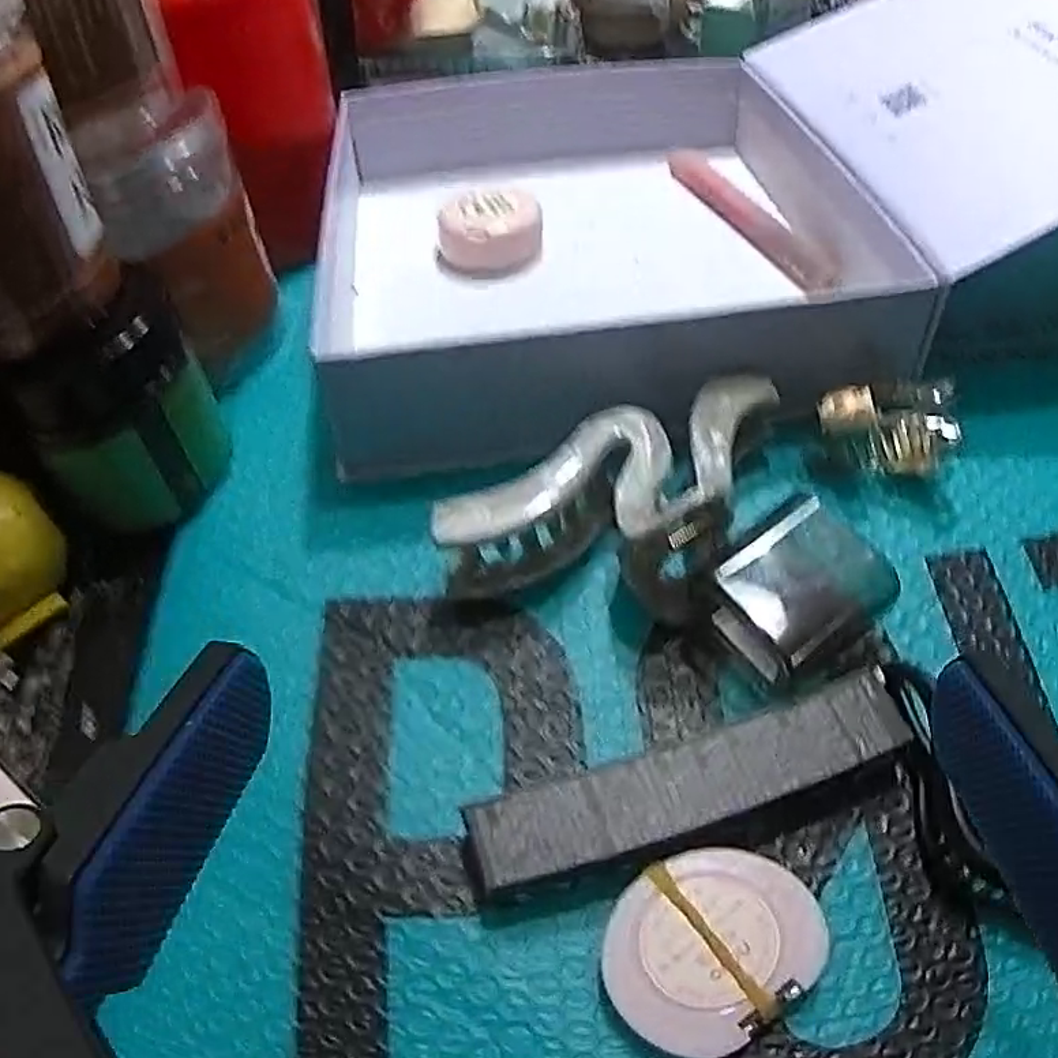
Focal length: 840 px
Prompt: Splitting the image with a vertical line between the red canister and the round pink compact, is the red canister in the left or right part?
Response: left

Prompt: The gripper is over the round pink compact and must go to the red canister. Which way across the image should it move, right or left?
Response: left

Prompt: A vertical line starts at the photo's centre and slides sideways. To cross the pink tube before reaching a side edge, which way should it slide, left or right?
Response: right

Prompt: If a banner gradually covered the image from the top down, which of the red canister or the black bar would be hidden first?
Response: the red canister

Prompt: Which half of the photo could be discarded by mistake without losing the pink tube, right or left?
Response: left

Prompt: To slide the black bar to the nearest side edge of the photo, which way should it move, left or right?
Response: right

